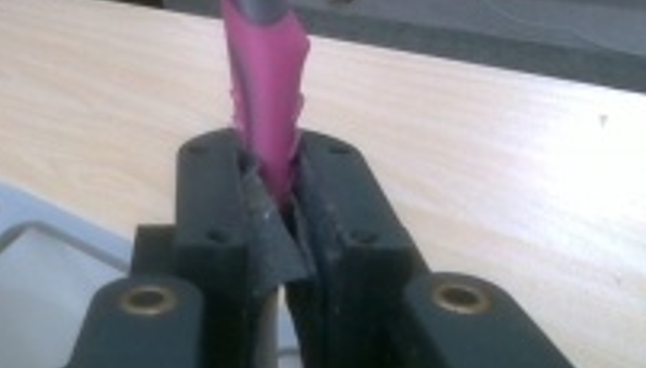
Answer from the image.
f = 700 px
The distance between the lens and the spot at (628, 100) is 0.371 m.
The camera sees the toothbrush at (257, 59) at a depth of 0.103 m.
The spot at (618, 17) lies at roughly 1.629 m from the camera.
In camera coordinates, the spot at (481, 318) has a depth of 0.072 m.
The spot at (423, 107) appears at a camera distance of 0.380 m.
